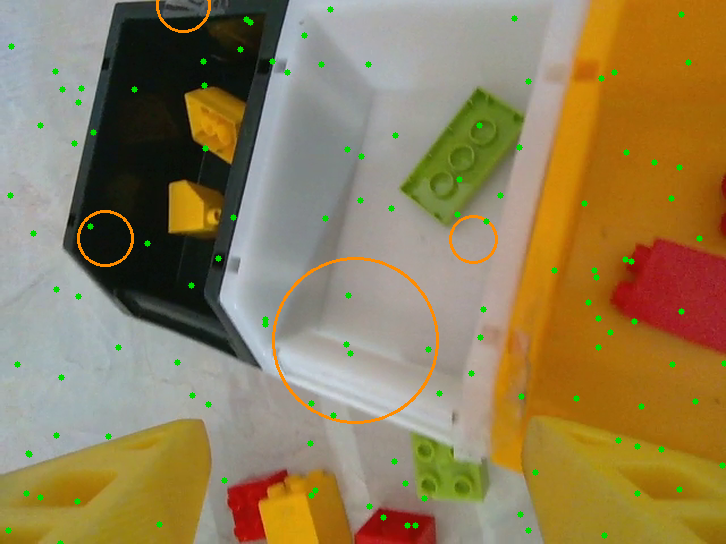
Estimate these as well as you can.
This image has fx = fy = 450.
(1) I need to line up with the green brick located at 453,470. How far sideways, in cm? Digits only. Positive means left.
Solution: -4
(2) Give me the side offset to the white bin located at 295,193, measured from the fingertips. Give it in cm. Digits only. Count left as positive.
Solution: 3
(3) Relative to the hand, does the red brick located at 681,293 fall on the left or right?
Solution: right
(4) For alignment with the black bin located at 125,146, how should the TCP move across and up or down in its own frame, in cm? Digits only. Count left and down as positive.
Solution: 14, -2
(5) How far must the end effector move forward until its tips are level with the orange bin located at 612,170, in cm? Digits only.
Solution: 13
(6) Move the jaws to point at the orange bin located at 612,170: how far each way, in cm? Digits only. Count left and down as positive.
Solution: -11, -3
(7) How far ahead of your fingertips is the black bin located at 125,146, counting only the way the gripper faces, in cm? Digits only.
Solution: 20
